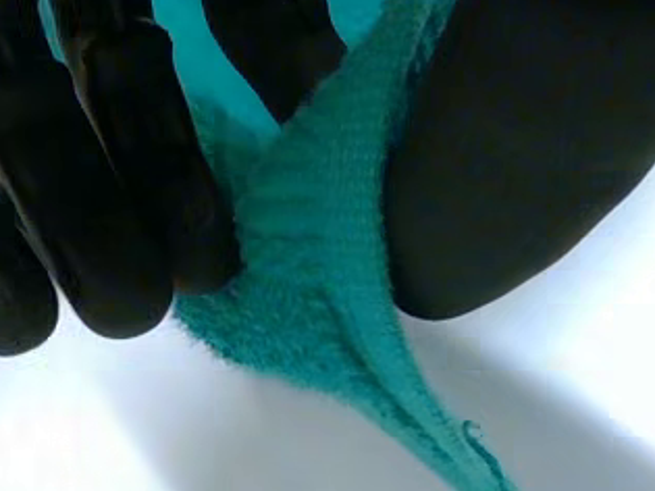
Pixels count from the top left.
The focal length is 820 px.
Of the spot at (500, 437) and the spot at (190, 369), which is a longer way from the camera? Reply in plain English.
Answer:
The spot at (190, 369), it's more distant.
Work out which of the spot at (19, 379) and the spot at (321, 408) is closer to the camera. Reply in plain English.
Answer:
The spot at (321, 408) is the nearer one.
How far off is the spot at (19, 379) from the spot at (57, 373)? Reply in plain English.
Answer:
I'd say 1.8 cm.
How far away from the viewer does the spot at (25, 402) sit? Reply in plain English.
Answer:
Roughly 29.3 cm.
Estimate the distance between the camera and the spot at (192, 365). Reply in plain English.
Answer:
Approximately 27.7 cm.
